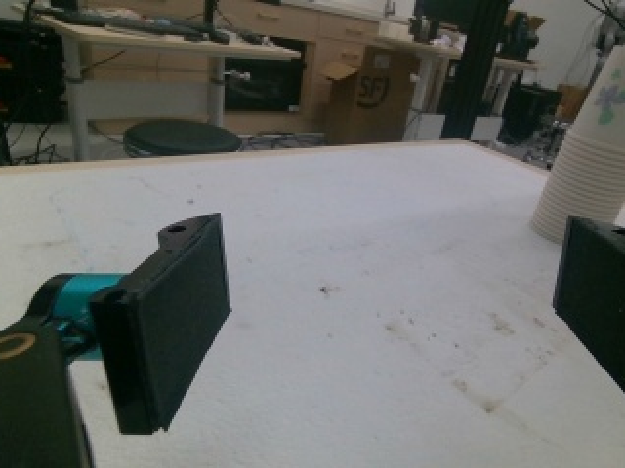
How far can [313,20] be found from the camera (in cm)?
261.0

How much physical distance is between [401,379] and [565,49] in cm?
422.1

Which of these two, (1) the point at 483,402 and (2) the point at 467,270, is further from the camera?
(2) the point at 467,270

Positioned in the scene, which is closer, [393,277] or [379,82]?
[393,277]

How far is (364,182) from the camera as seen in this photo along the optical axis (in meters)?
0.466

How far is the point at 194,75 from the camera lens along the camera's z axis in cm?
213.1

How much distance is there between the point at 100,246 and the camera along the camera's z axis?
0.952 ft

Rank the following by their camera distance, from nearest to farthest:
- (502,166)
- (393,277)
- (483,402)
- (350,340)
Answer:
1. (483,402)
2. (350,340)
3. (393,277)
4. (502,166)

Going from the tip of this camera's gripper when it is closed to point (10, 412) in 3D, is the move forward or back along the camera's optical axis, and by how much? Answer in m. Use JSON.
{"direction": "back", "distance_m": 0.064}

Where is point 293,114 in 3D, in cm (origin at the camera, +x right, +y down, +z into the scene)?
(-11.7, -80.7, 287.4)

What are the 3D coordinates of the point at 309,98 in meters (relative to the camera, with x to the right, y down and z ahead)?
(-0.013, -0.914, 2.869)

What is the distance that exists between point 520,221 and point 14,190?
45.4 centimetres

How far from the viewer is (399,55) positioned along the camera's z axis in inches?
98.90

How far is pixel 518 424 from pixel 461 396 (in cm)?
2.9

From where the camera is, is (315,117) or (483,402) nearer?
(483,402)

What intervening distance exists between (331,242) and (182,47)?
123.7cm

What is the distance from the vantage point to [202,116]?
80.67 inches

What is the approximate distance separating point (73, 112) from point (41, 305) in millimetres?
1810

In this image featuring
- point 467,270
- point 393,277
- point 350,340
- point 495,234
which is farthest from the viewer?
point 495,234

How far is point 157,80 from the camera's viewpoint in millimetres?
1858

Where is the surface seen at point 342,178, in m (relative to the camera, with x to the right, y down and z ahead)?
(0.035, -0.062, 0.469)

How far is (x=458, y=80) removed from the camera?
144.7 centimetres

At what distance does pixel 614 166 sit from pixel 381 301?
253mm

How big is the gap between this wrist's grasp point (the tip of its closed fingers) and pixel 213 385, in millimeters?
125

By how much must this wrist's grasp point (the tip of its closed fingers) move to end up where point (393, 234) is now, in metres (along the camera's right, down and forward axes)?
(0.050, -0.007, 0.249)

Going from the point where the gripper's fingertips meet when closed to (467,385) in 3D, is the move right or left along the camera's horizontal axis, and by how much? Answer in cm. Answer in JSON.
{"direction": "right", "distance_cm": 6.0}

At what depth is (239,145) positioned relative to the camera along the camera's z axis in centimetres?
124.3
